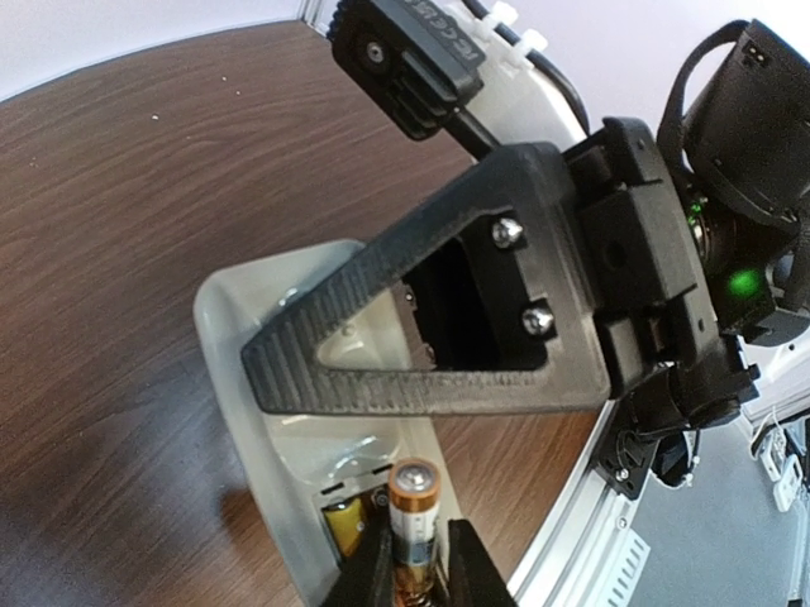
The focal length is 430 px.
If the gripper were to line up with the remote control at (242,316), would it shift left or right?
left
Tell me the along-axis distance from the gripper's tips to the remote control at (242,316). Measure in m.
0.017 metres
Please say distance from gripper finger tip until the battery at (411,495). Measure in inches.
1.0 inches
